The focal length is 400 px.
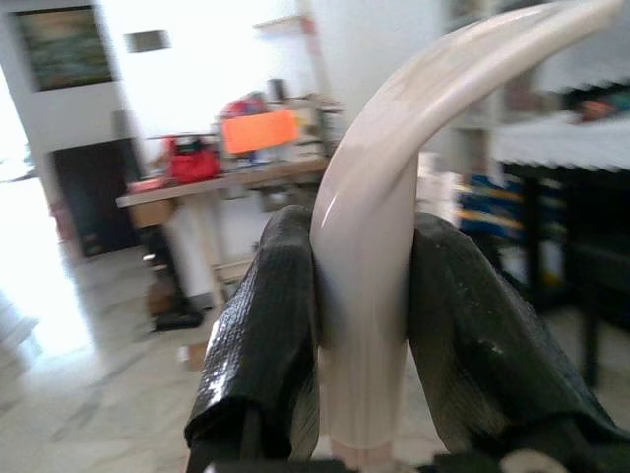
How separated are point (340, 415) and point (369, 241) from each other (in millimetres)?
52

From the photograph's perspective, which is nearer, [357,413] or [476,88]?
[476,88]

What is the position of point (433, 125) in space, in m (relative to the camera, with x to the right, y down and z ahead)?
(0.018, -0.016, 0.062)

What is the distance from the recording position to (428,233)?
75mm

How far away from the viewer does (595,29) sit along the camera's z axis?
62 millimetres

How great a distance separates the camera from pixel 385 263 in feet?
0.236

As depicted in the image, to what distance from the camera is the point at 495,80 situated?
0.060m

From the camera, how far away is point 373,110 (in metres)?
0.068

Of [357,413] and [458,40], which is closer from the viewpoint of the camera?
[458,40]

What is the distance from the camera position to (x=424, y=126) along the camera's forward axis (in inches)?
2.42

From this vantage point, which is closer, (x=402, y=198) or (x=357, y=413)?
(x=402, y=198)

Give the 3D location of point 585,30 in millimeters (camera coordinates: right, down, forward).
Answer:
(42, -31, 61)

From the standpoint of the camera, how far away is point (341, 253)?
71 millimetres

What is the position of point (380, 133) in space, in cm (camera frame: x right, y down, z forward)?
(1.1, -1.6, 6.4)

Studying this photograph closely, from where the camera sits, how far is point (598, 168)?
2.985ft

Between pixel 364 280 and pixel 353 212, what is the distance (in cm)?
1.4

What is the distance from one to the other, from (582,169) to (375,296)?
3.536 ft

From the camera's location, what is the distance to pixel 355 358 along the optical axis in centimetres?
8.6

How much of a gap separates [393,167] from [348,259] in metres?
0.018

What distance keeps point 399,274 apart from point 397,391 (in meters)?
0.038
